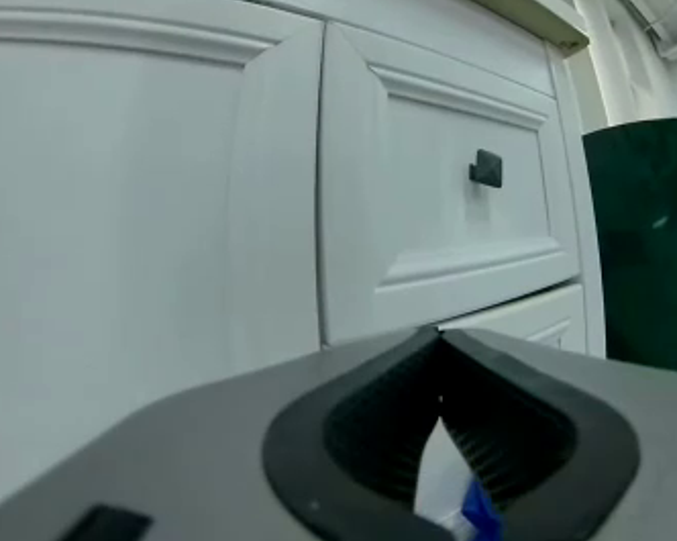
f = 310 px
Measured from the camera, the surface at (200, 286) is 18 cm away.
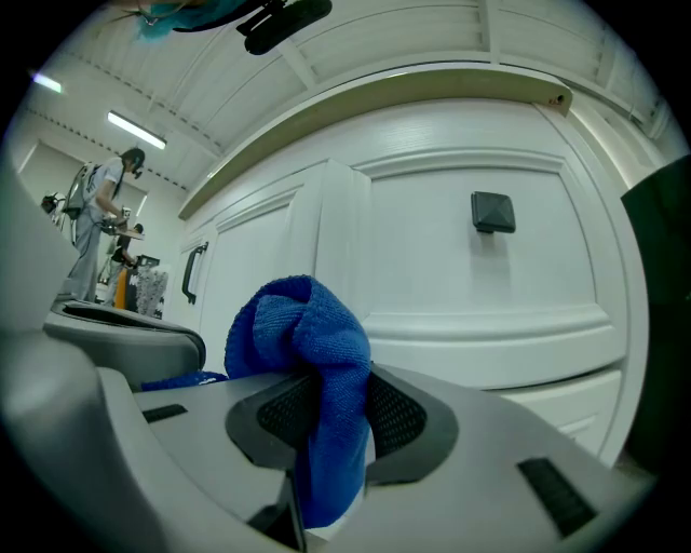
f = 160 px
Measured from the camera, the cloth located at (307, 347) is 7 cm away.
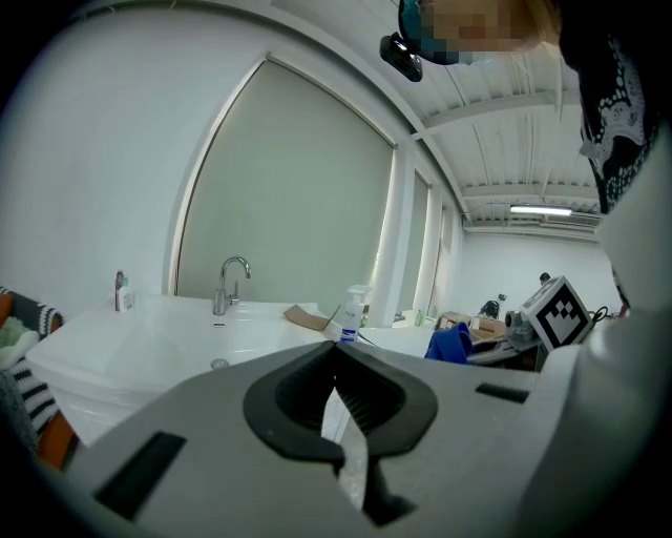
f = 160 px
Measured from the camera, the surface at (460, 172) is 212 cm away.
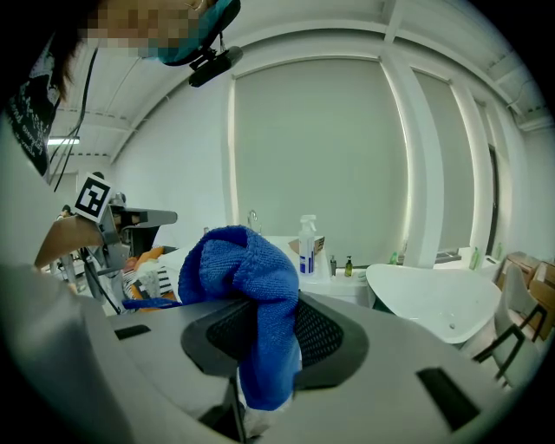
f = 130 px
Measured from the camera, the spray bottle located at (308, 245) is 49 cm away.
